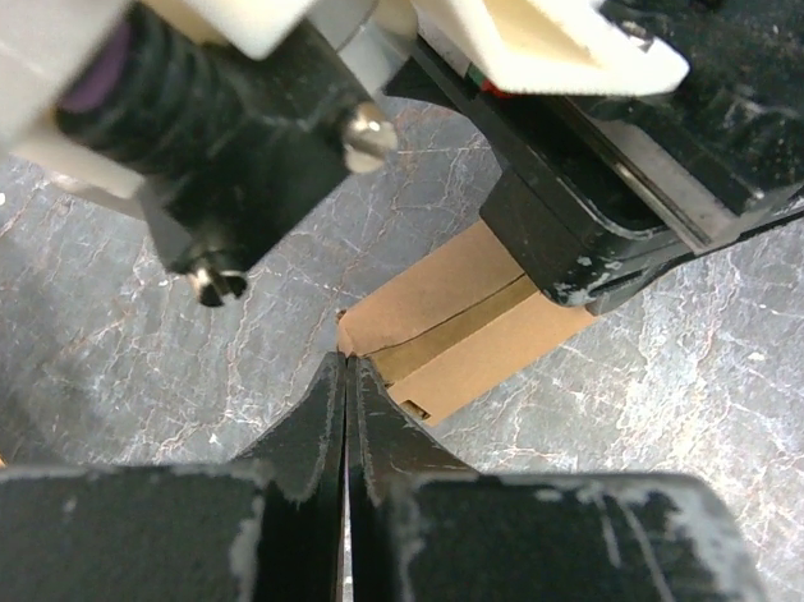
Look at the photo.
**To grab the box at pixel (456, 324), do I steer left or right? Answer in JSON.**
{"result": "right"}

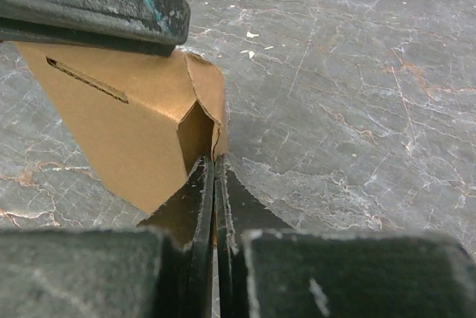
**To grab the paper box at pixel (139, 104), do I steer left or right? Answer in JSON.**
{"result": "left"}

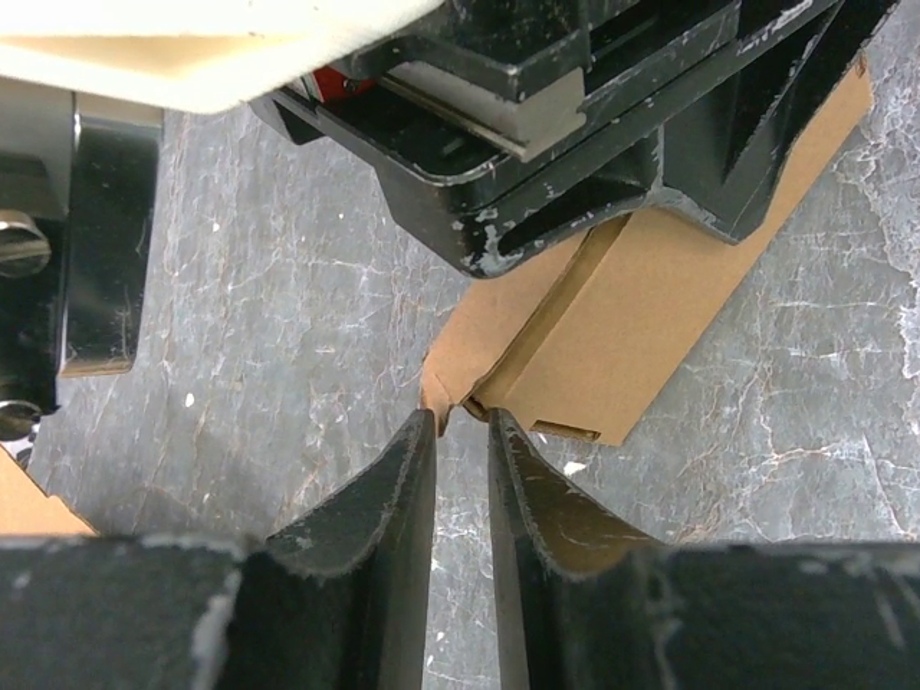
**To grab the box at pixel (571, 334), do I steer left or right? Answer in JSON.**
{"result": "right"}

